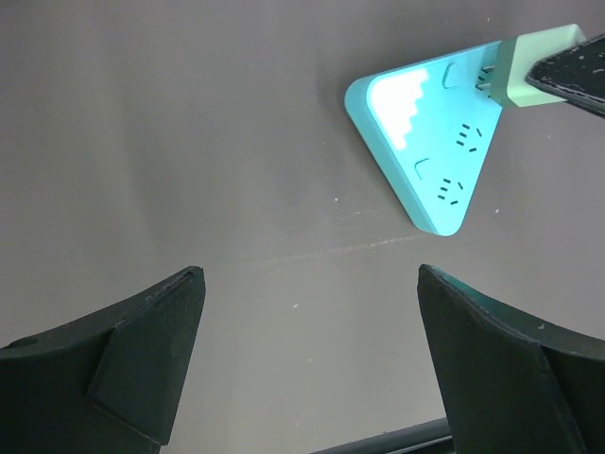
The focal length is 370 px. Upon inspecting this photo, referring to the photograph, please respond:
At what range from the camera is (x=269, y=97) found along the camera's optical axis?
274mm

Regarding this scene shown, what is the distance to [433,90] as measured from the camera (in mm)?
260

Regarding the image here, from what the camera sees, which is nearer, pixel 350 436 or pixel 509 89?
pixel 509 89

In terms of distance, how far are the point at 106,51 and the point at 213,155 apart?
0.098 metres

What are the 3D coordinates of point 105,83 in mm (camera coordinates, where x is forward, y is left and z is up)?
(252, 139, 99)

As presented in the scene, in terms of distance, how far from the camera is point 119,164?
26.2cm

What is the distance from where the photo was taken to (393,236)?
1.022ft

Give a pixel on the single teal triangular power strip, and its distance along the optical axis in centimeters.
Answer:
[416, 151], 26.4 centimeters

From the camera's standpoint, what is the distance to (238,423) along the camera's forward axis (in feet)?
1.030

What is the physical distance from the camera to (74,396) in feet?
0.227

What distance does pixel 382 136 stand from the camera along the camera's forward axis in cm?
25.6

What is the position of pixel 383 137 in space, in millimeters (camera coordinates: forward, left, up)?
(256, -53, 62)

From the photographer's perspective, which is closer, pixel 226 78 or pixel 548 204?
pixel 226 78

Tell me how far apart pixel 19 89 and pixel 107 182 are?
7.9 cm

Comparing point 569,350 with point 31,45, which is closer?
point 569,350

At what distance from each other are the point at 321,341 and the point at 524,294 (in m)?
0.199

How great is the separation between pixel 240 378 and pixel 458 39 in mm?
329

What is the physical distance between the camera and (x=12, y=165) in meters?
0.250
